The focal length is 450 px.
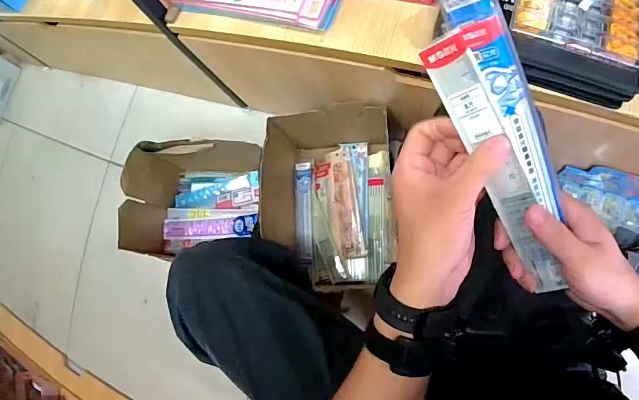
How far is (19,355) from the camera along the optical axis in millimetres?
1080

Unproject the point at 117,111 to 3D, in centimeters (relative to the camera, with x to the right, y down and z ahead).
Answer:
(-59.9, -24.1, 118.8)

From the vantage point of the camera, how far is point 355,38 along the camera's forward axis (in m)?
0.601

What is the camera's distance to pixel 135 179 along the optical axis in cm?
92.3

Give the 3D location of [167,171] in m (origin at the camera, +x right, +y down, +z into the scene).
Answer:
(-0.366, -0.061, 1.023)

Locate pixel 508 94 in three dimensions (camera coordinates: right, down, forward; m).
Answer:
(0.123, -0.069, 0.268)

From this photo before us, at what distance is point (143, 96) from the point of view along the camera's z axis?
3.862ft

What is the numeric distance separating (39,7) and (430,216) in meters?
1.012

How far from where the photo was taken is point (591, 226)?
10.69 inches

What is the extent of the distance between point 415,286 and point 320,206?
66.0 centimetres

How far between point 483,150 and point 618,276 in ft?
0.455

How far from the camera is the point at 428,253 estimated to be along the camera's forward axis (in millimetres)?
292

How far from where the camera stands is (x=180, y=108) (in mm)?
1149

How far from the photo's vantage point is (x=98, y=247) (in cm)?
112.1

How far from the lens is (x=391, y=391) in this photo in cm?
33.3
